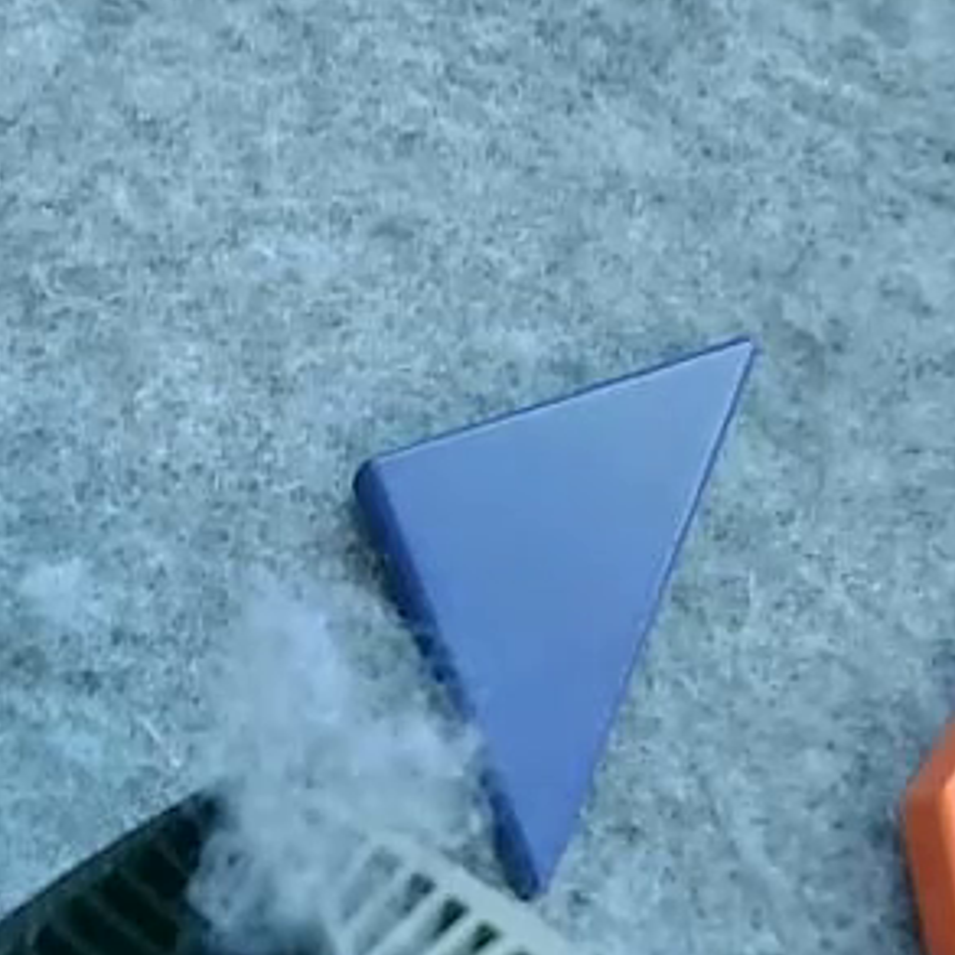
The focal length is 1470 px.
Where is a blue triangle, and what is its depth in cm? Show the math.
Location: (575, 565)
Opposite edges: (359, 513), (652, 623)
Size in pixels = √((652 - 359)² + (623 - 513)²) = 313 px
Physical size ≈ 3.1 cm
Distance from the camera = focal length × physical size / size in pixels = 1470 × 3.1 / 313 = 14.6 cm
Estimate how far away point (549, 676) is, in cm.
14.3
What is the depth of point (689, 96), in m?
0.17
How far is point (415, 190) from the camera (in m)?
0.16
